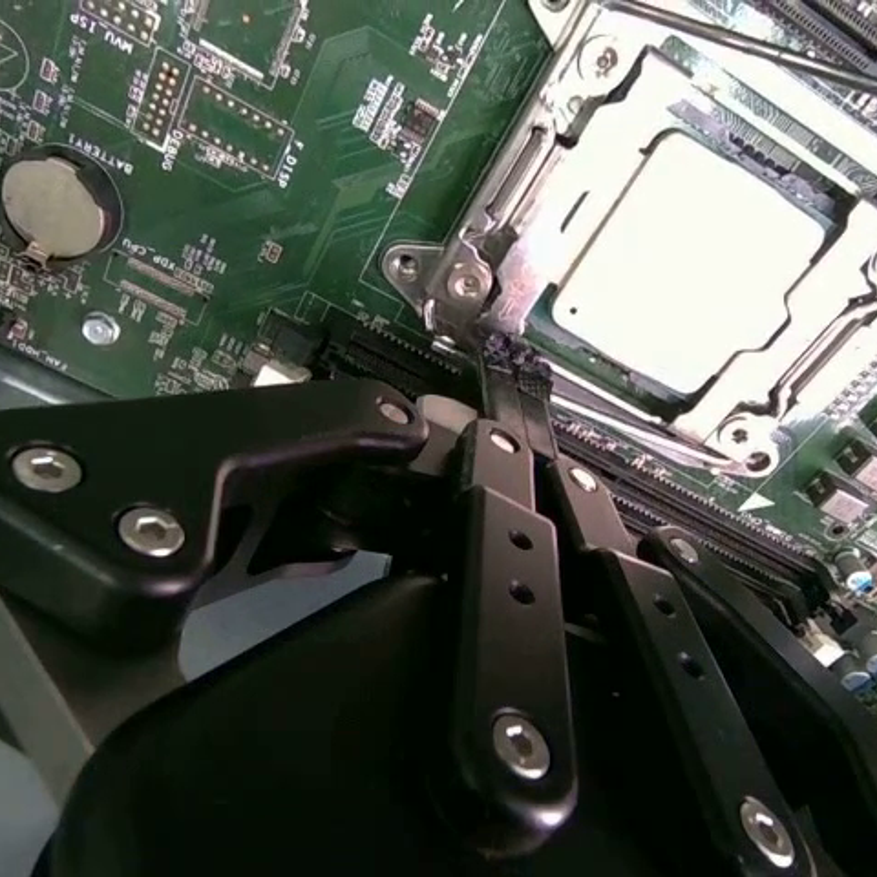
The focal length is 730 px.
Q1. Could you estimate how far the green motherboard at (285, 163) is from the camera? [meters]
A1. ~0.140m

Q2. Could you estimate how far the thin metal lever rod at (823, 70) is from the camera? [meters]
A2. ~0.125m

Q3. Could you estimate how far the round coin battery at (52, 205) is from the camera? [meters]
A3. ~0.140m

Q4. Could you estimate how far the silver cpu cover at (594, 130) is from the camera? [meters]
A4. ~0.128m

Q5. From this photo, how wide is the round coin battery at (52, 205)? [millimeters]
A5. ~23mm

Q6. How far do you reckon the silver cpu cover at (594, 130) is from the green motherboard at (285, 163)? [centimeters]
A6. ~5.9cm

